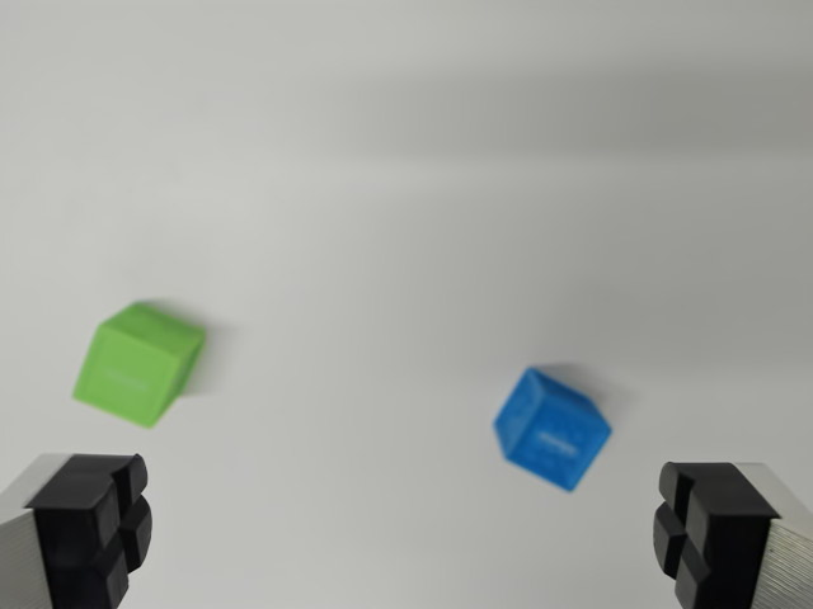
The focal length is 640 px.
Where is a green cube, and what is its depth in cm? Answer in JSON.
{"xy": [137, 362], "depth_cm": 40.2}
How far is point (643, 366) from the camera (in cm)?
46.9
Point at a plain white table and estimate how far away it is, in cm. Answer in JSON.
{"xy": [407, 165], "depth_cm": 43.0}
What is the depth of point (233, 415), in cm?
47.5
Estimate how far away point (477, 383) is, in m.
0.472
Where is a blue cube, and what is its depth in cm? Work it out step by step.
Location: (551, 428)
Edge pixels: (503, 403), (596, 455)
Apparent size = √((596 - 503)² + (455 - 403)²) = 107 px
Real size ≈ 7.5 cm
Depth = focal length · real size / apparent size = 640 · 7.5 / 107 = 44.9 cm
